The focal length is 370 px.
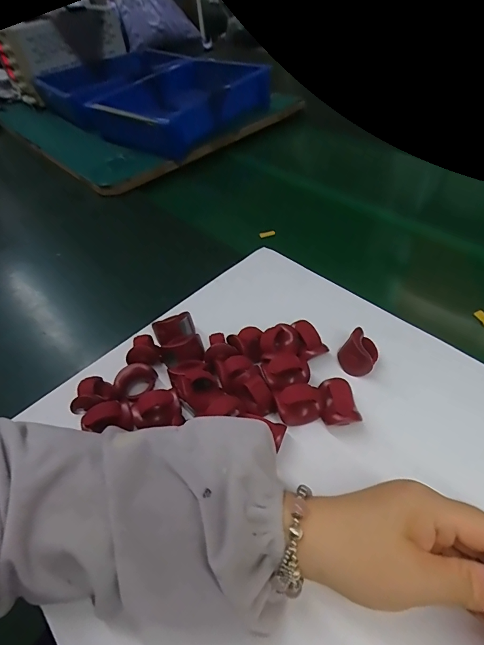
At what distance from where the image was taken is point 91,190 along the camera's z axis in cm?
57.1

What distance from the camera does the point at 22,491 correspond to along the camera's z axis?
0.213 meters

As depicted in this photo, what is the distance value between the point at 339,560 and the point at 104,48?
3.541 feet

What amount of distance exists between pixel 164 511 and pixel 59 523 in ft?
0.195

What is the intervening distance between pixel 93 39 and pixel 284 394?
953mm

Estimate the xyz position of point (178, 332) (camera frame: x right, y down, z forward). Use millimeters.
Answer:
(-64, 10, 372)

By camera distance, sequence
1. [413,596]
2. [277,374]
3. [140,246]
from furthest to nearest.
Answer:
[140,246] > [277,374] > [413,596]

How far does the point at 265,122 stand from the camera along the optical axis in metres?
0.707

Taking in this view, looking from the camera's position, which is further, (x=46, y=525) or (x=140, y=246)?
(x=140, y=246)

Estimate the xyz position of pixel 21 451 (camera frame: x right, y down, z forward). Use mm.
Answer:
(-135, 79, 227)

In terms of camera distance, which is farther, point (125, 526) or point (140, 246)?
point (140, 246)

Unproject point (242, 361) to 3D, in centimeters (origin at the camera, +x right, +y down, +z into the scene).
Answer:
(0.1, 3.4, 32.3)

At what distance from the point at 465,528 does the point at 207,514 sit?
0.450 ft

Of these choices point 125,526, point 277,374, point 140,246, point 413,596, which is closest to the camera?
point 413,596

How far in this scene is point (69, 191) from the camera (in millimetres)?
571

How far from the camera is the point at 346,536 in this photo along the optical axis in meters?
0.201

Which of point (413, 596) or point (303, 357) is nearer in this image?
point (413, 596)

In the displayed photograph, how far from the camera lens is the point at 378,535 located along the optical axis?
19.7cm

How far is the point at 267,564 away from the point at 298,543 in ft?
0.066

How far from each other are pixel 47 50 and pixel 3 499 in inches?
35.89

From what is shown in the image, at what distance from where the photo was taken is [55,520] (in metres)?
0.209

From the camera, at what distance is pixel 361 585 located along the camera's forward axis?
0.618 feet

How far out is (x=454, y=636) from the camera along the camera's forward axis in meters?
0.215
